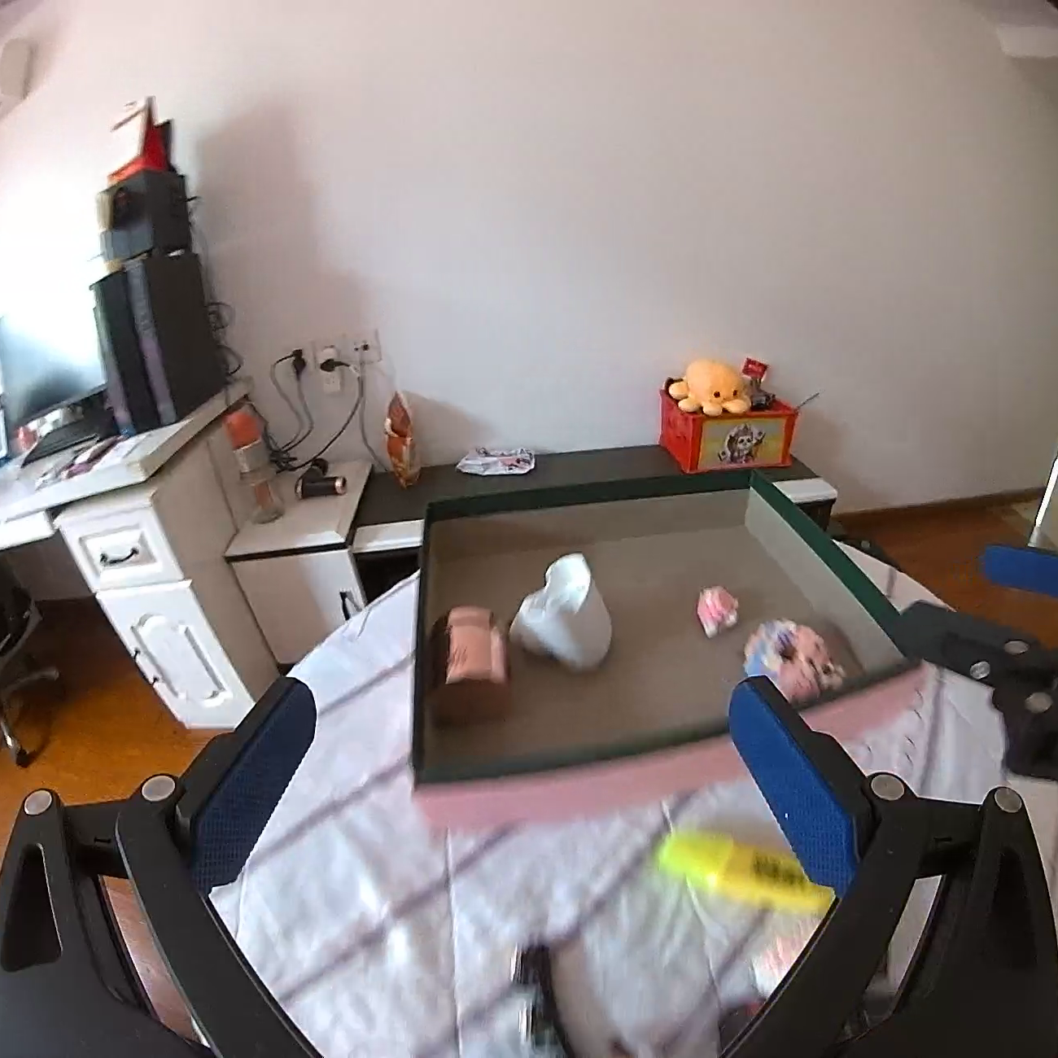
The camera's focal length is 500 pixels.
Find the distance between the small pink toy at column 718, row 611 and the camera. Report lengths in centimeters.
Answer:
30.9 centimeters
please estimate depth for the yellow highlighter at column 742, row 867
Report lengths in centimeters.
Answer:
17.2 centimeters
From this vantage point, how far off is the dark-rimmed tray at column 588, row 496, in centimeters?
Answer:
39.3 centimeters
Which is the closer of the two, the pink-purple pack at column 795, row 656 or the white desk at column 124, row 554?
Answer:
the pink-purple pack
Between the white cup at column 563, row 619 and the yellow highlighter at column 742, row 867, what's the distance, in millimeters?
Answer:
162 millimeters
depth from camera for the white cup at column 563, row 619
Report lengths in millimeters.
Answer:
272 millimeters
